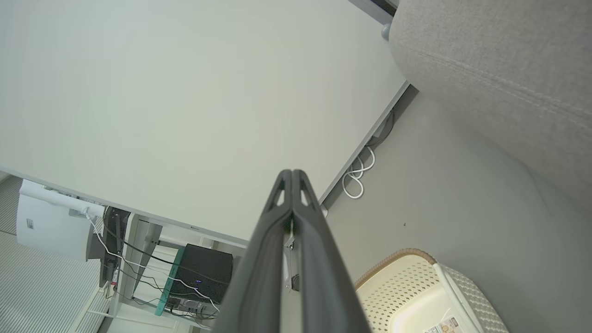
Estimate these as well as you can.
- Tell me the distance from the camera to pixel <130, 175>.
[A] 77 cm
[B] 17 cm
[C] 36 cm
- [A]
- how far away is pixel <527, 44> from pixel <368, 15>
[A] 26 cm
[B] 53 cm
- [B]
- Is pixel <113, 107> more than 30 cm from where the picture was taken?
[A] No
[B] Yes
- [B]
- Estimate depth: pixel <465, 107>.
[A] 15 cm
[B] 6 cm
[C] 9 cm
[D] 25 cm
- [D]
- So which is further, pixel <527, 44> or pixel <368, 15>?
[A] pixel <527, 44>
[B] pixel <368, 15>
- [B]
- Depth estimate for pixel <57, 185>, please.
[A] 19 cm
[B] 76 cm
[C] 38 cm
- [B]
- Say the depth of pixel <413, 94>.
[A] 34 cm
[B] 50 cm
[C] 111 cm
[D] 75 cm
- [D]
